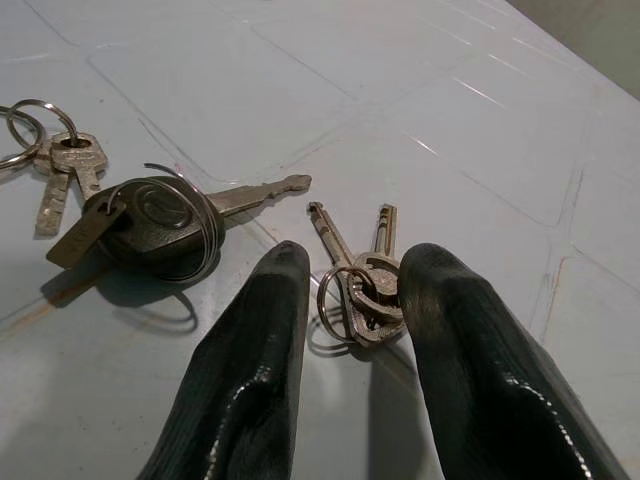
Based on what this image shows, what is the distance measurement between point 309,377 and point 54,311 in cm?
6.5

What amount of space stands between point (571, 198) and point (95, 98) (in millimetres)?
215

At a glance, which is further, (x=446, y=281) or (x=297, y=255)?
(x=297, y=255)

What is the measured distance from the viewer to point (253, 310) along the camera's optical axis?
0.237 ft

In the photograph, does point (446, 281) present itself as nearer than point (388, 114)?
Yes

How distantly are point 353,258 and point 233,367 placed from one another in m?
0.073

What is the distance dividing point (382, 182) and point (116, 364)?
0.115m

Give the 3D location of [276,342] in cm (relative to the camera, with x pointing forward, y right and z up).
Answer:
(6.6, -0.7, -1.7)

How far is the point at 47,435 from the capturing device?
8.2 cm

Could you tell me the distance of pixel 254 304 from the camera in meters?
0.074

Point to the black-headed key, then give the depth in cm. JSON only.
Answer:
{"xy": [150, 225], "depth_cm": 10.3}

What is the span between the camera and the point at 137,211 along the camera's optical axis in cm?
10.4

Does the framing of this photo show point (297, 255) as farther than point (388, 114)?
No

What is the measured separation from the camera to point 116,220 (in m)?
0.102

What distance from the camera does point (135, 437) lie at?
8.5 centimetres

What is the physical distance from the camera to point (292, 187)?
14.8 cm

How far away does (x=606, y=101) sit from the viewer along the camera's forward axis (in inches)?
12.07

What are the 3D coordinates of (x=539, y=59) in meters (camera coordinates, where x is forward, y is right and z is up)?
(0.343, 0.190, 0.152)
